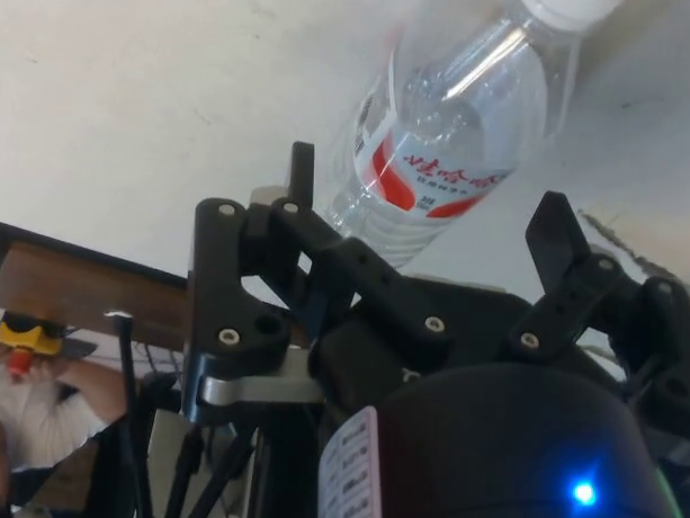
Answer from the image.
From the viewpoint, the spot at [277, 26] is farther than the bottle at pixel [456, 135] by approximately 2 in.
The range from the camera to the spot at [63, 252] is 31 in.
Of the pair the spot at [402, 114] and the spot at [116, 503], the one farther out is the spot at [116, 503].
The distance from the camera to the spot at [373, 118] is 10 in.
